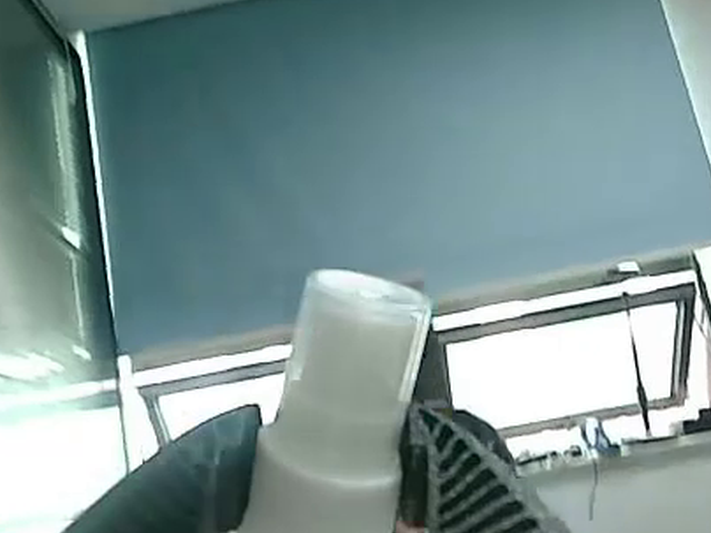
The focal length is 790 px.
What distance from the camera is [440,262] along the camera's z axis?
2.296 metres

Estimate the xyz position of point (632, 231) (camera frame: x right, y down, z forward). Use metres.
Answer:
(0.797, -0.101, 2.288)

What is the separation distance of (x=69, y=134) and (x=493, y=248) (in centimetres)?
122.0

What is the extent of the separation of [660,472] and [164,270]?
172.4 cm

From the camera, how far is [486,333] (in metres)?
2.796

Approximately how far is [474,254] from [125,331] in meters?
1.039

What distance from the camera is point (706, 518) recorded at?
255.7cm

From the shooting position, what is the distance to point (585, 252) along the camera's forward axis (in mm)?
2286

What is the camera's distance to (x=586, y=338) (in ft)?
9.130

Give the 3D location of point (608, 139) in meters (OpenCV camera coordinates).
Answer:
(0.733, -0.367, 2.322)

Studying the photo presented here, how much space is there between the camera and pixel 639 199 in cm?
229.8

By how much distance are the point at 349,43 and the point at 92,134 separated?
81.2 cm

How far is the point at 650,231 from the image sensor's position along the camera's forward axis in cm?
228.6

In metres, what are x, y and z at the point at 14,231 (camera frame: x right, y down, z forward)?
(-0.755, -0.078, 1.771)

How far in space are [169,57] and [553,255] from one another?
4.207 ft

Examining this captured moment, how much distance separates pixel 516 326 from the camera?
2.787m

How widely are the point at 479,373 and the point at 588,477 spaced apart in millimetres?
498

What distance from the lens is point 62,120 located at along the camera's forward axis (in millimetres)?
2148
